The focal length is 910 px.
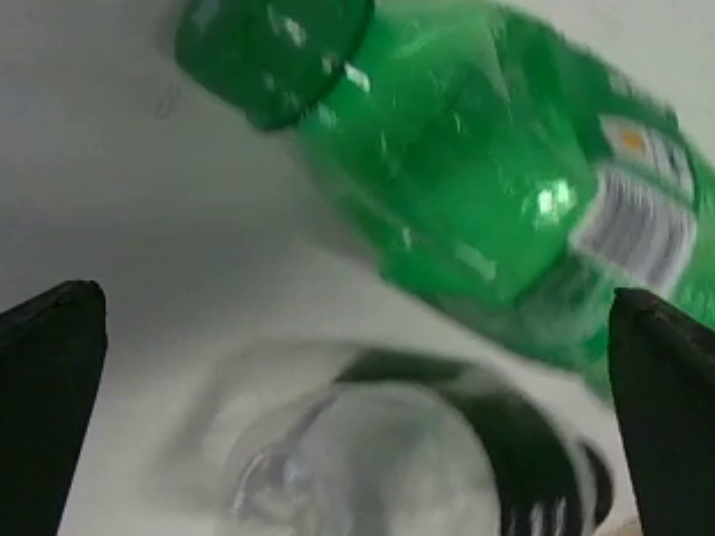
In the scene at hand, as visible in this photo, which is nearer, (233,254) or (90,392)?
(90,392)

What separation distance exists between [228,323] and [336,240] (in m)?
0.031

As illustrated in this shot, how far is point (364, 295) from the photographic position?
0.225 meters

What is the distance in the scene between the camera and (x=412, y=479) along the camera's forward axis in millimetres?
194

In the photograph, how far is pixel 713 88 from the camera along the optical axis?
0.764 feet

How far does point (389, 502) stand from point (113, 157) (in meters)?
0.090

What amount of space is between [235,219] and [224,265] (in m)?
0.012

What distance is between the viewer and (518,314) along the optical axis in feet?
0.530

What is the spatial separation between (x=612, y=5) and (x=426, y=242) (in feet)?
0.280

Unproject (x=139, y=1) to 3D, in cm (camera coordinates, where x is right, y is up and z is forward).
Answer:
(-3.8, 4.6, 15.4)

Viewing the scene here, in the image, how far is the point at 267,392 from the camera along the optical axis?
231mm

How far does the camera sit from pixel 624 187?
15.9 centimetres

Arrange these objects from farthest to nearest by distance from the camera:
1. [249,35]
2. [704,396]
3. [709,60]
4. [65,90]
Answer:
[709,60] → [65,90] → [249,35] → [704,396]

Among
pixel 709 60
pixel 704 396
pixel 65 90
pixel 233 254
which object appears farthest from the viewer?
pixel 709 60

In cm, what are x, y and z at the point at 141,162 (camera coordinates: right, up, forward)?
(-4.2, 2.1, 17.4)

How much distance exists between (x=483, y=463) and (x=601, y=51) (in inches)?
3.89

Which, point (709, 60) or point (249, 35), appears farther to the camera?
point (709, 60)

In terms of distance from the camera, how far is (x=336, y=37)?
5.53 inches

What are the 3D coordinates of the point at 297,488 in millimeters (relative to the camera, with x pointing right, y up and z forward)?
(-13, -48, 200)

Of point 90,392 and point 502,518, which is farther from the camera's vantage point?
point 502,518

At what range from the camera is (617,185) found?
0.517ft

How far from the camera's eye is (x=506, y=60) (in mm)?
156
